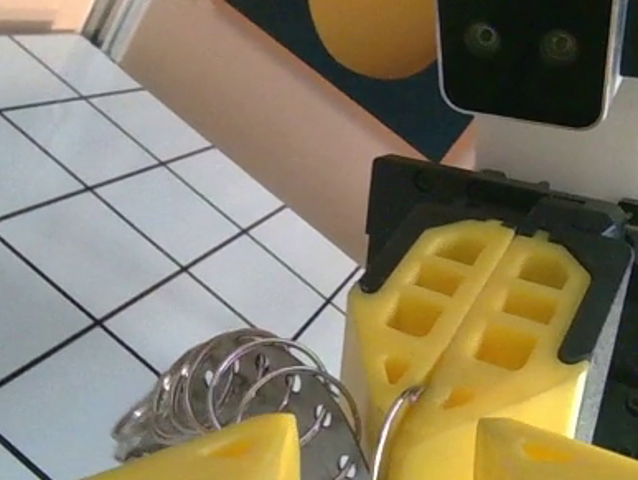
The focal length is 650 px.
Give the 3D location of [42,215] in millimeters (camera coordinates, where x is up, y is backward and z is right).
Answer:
(18, -480, -196)

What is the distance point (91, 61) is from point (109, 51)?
0.118 metres

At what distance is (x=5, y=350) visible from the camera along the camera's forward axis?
38.2 centimetres

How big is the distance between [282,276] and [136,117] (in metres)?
0.224

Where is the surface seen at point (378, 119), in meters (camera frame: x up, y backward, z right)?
(0.134, -0.718, 0.067)

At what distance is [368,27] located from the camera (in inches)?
27.19

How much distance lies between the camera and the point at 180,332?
0.466m

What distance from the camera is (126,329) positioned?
1.453 feet

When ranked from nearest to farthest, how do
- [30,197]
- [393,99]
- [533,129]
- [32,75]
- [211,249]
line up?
[533,129] → [30,197] → [211,249] → [32,75] → [393,99]

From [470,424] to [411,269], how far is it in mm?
40

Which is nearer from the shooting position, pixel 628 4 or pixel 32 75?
pixel 628 4

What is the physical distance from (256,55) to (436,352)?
673mm

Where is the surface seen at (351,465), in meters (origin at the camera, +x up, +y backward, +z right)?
(-0.041, -0.119, 0.006)

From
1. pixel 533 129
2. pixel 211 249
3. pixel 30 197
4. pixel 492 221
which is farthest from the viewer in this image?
pixel 211 249

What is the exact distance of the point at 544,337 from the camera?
12.3 centimetres

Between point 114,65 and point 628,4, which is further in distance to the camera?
point 114,65

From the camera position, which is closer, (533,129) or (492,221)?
(492,221)

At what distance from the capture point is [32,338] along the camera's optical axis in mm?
398

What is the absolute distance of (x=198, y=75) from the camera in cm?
78.0

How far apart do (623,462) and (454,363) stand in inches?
1.87

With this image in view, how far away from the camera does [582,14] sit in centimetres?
13.6

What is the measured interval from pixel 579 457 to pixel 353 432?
5.2 centimetres

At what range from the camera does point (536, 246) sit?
0.469 feet
